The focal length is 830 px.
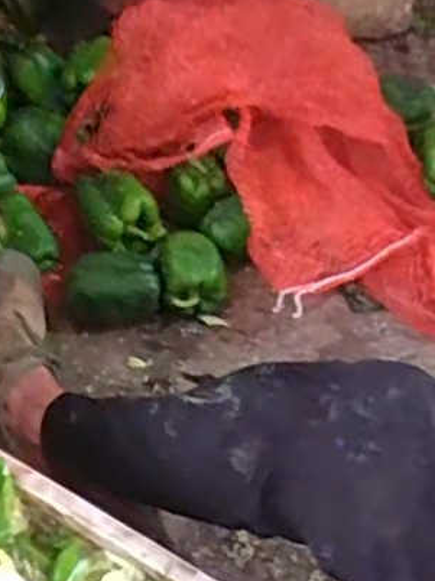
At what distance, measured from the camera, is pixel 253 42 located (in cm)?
110.2

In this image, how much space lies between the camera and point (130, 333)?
993 millimetres

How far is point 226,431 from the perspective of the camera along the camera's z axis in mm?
648

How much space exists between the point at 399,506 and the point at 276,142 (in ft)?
2.011

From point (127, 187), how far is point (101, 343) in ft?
0.609

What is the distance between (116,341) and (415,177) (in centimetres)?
42.4

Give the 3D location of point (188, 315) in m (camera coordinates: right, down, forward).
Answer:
(-0.034, 0.031, 0.991)

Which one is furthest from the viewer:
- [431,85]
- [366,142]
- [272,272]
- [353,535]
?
[431,85]

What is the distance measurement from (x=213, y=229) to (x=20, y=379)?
0.308 metres

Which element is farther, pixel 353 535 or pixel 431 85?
pixel 431 85

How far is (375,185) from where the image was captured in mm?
1035

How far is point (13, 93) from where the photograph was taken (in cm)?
115.2

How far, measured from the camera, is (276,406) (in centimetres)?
61.7

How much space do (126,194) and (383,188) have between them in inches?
12.40

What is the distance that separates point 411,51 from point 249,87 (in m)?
0.298

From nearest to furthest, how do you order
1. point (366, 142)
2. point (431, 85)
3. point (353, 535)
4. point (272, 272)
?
point (353, 535), point (272, 272), point (366, 142), point (431, 85)

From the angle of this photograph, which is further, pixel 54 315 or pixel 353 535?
pixel 54 315

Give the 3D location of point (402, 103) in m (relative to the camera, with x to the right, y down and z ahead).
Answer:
(0.249, -0.249, 1.145)

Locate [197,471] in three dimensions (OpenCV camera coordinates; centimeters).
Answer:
(-1.7, 14.9, 66.9)

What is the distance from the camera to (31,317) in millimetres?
940

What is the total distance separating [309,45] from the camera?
1.094m

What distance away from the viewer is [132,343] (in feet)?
3.241

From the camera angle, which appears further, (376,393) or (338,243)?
(338,243)
